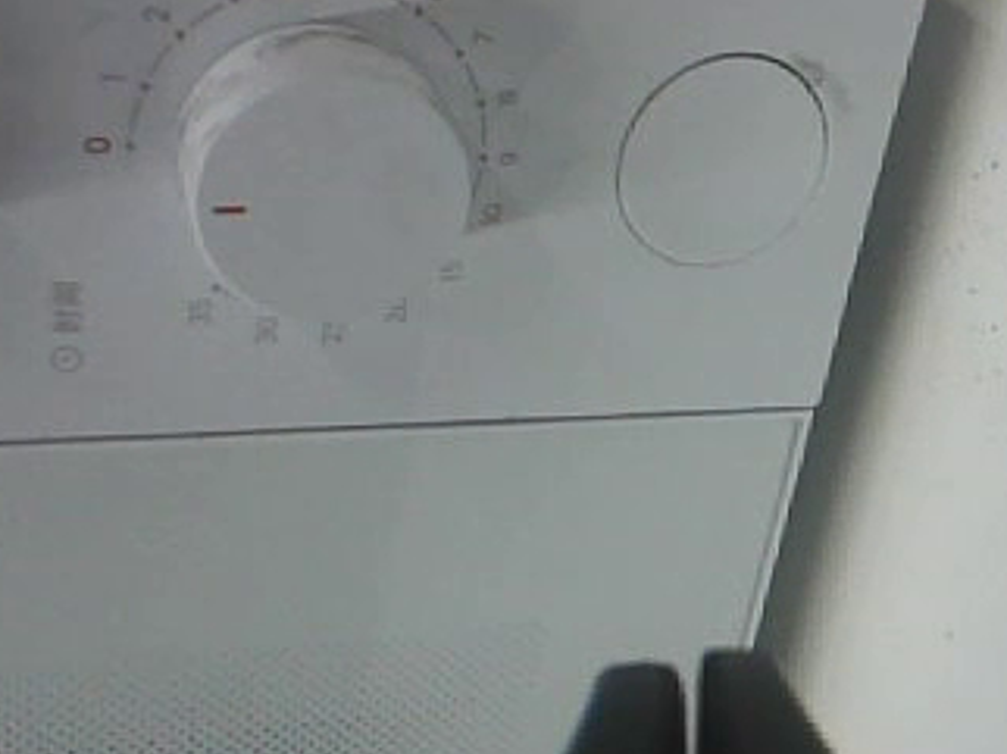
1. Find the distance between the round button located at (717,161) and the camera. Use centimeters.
Approximately 23.5 centimeters.
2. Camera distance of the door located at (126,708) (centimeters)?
Somewhere near 24.2 centimeters.
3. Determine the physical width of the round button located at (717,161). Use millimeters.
Somewhere near 34 millimeters.
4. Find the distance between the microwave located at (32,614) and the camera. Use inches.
Maybe 9.0 inches.
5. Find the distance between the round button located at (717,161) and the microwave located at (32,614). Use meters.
That's roughly 0.120 meters.
